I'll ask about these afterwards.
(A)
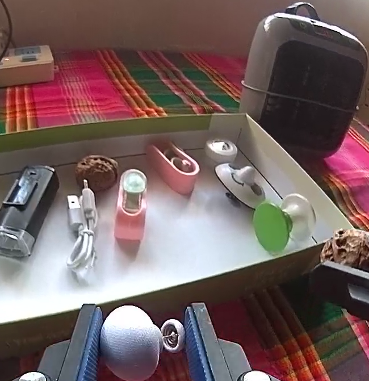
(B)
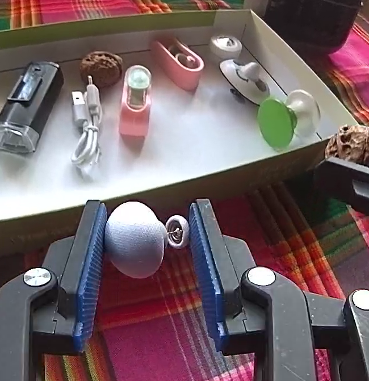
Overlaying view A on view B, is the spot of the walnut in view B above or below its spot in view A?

above

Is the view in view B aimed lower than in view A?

yes

